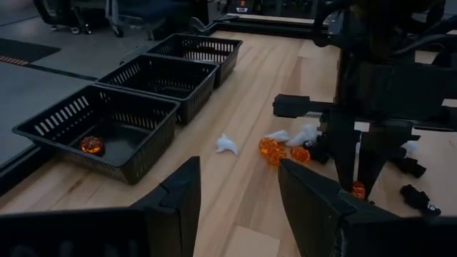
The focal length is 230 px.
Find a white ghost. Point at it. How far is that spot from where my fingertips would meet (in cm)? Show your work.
Where the fingertips would meet: pixel (251, 171), depth ≈ 11.0 cm
White ghost: pixel (226, 143), depth ≈ 29.1 cm
Ahead = object depth - fingertip depth = 29.1 - 11.0 = 18.1 cm
Right of the fingertips ≈ -1.5 cm
Down from the fingertips ≈ -0.2 cm
Straight-line distance = √(ahead² + right² + down²) = √(18.1² + (-1.5)² + (-0.2)²) = 18.2 cm
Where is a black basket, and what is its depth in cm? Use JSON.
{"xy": [129, 118], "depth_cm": 33.1}
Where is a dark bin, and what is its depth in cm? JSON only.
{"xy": [170, 78], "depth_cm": 41.0}
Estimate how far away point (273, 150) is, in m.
0.28
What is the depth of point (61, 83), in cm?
217.0
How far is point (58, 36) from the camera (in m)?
3.21
